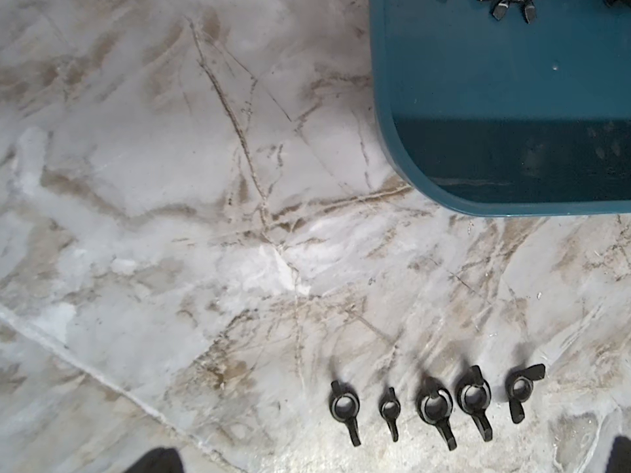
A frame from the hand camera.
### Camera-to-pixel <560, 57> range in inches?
9.3 in.

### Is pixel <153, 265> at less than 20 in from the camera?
Yes.

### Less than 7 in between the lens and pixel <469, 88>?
No.

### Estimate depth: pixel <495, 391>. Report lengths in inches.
9.7 in.

